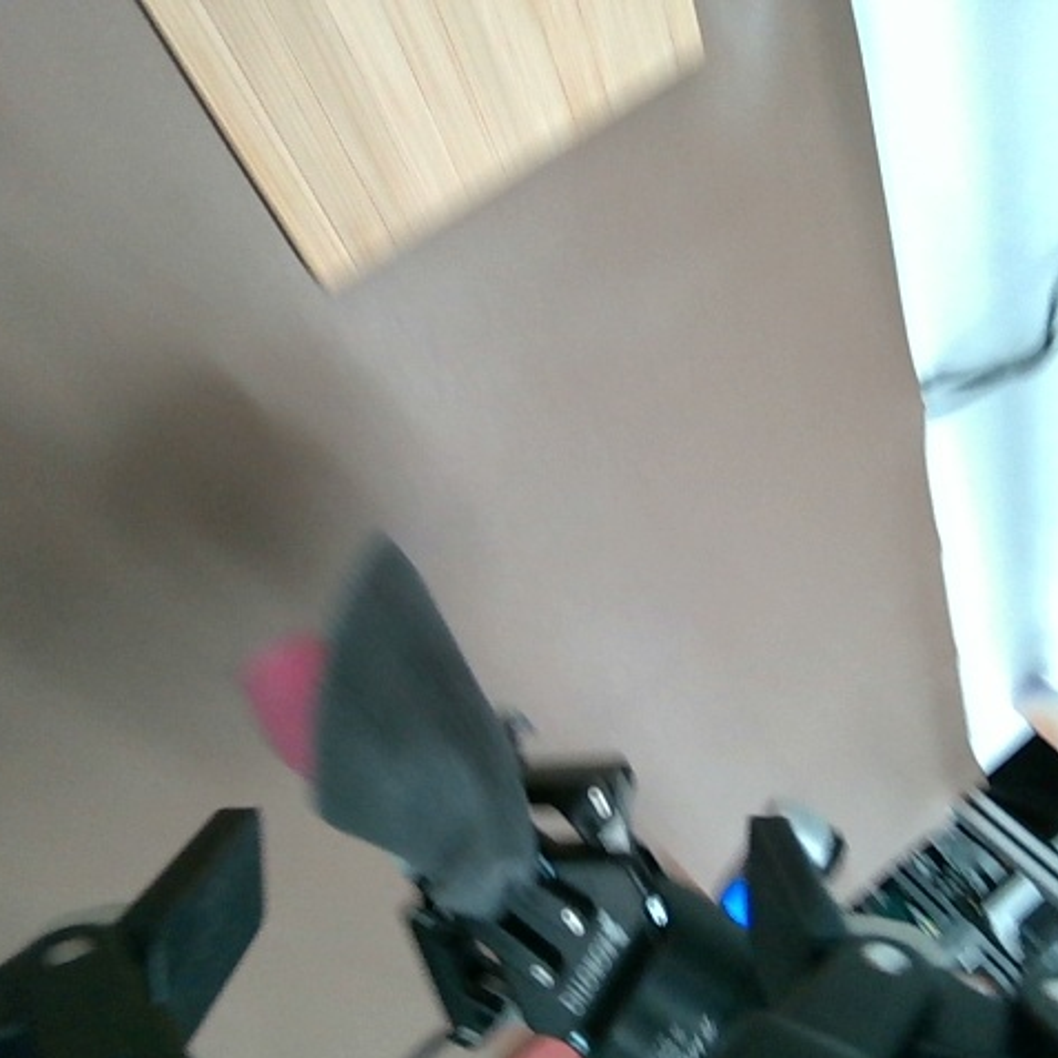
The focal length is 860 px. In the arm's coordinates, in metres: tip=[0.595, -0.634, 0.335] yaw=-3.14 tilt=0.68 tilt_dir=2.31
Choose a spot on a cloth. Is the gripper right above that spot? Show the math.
Cloth: pixel (409, 710)
Spot straight below the gripper: (200, 349)
Gap right in the picture: about 0.010 m
Gap up in the picture: about -0.038 m
Picture right, in the arm's axes = (cos(yaw), sin(yaw)) = (cos(-3.14), sin(-3.14)) = (-1.000, -0.002)
Picture up, in the arm's axes = (-sin(yaw), cos(yaw)) = (0.002, -1.000)
Move = gap right * picture right + gap up * picture up = 0.010 * (-1.000, -0.002) + (-0.038) * (0.002, -1.000) = (-0.010, 0.038) m
New position = tip + move = (0.595, -0.634) + (-0.010, 0.038) = (0.585, -0.596) m
Distance to move = sqrt((-0.010)^2 + 0.038^2) = 0.039 m
Lined up (within 0.02 m)? 0.039 >= 0.02, so no
